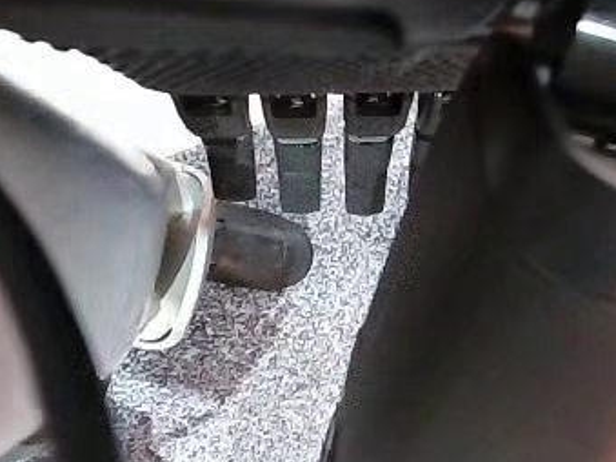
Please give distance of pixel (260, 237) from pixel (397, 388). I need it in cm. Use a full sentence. Pixel (260, 237) and pixel (397, 388) are 44.5 centimeters apart.
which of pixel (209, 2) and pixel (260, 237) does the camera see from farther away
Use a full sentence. Of pixel (209, 2) and pixel (260, 237), the one with the larger depth is pixel (260, 237).
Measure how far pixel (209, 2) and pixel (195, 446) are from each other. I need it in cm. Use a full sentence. From pixel (209, 2) to pixel (195, 446) it is 55.6 centimeters.
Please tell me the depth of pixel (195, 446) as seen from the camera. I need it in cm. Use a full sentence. Pixel (195, 446) is at a depth of 55.6 centimeters.
